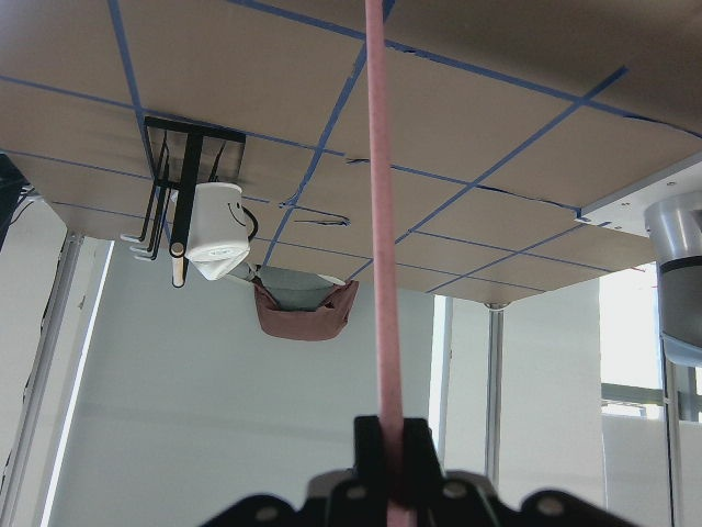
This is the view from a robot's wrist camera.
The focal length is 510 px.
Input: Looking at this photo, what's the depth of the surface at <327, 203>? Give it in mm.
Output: 897 mm
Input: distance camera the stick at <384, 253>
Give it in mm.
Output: 159 mm
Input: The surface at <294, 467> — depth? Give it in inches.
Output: 93.9 in
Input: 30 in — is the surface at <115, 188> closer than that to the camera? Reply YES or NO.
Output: NO
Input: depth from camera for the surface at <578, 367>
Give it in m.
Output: 2.686 m
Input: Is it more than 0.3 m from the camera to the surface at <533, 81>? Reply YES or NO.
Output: YES
